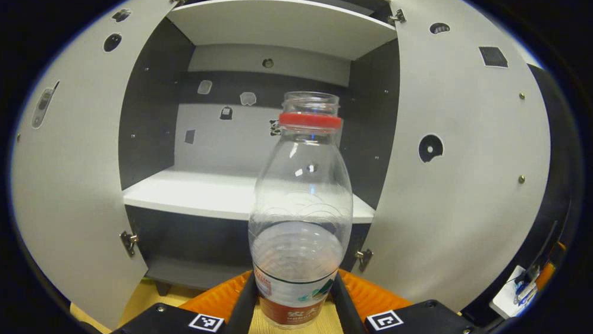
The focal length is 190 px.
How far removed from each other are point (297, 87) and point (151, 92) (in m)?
0.384

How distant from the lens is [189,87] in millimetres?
444

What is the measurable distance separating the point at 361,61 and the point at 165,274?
772 mm

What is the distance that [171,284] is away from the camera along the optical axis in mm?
325

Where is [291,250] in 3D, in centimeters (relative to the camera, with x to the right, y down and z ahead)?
(-0.2, 4.6, 8.4)

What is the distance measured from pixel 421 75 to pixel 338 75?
34.6cm

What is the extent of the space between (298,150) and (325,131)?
16 mm

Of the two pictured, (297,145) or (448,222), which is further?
(448,222)

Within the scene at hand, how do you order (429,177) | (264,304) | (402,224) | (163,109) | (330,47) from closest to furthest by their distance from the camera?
(264,304)
(429,177)
(402,224)
(163,109)
(330,47)

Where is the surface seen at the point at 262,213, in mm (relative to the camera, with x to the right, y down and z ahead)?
(-17, 26, 90)

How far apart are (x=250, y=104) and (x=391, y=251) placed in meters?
0.506

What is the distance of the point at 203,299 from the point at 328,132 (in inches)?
5.13

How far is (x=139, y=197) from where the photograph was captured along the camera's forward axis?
237mm

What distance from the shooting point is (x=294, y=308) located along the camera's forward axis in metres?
0.092

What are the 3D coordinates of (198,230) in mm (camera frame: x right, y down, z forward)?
(-268, 193, 443)

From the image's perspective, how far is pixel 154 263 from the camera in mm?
276

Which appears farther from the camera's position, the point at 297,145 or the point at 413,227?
the point at 413,227

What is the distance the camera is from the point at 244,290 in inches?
3.85

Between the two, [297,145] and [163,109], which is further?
[163,109]

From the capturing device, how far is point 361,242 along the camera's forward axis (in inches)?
12.69

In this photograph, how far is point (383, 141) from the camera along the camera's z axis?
13.46 inches

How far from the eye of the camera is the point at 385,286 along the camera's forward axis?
220 millimetres

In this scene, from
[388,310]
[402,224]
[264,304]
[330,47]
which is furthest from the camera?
[330,47]
